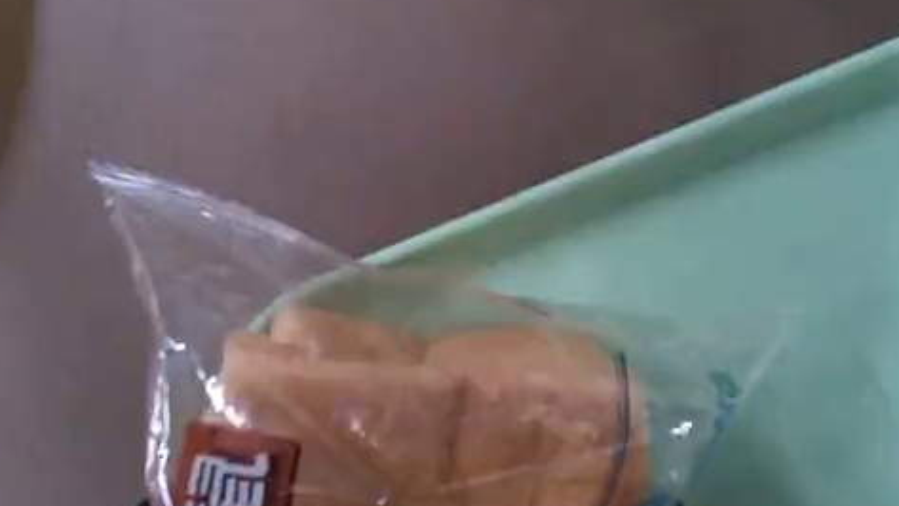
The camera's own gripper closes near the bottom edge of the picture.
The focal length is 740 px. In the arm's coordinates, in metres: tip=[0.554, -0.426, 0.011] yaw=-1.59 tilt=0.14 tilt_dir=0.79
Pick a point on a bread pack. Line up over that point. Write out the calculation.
Bread pack: pixel (419, 495)
Going straight down, the gripper lands at: (420, 495)
Offset right in the image ≈ 0.007 m
Offset up in the image ≈ 0.014 m
Image right, in the arm's axes = (cos(yaw), sin(yaw)) = (cos(-1.59), sin(-1.59)) = (-0.019, -1.000)
Image up, in the arm's axes = (-sin(yaw), cos(yaw)) = (1.000, -0.019)
Move = offset right × image right + offset up × image up = 0.007 × (-0.019, -1.000) + 0.014 × (1.000, -0.019) = (0.014, -0.007) m
New position = tip + move = (0.554, -0.426) + (0.014, -0.007) = (0.568, -0.433) m
Distance to move = √(0.014² + (-0.007)²) = 0.016 m
Lined up before the move (within 0.02 m)? 0.016 < 0.02, so yes
